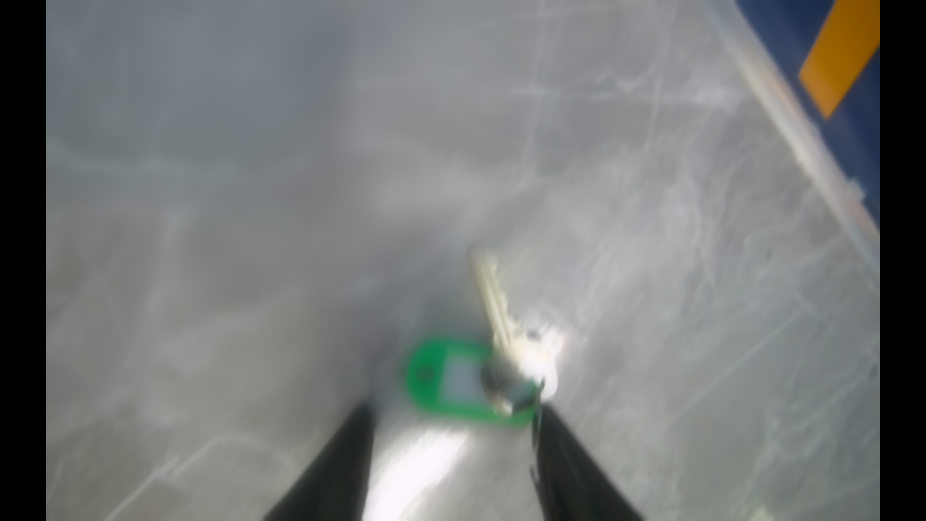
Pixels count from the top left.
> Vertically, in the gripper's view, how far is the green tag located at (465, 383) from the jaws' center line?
0.7cm up.
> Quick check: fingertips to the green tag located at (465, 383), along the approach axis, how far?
~0.7cm.
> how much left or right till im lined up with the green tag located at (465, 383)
0.5cm to the right.
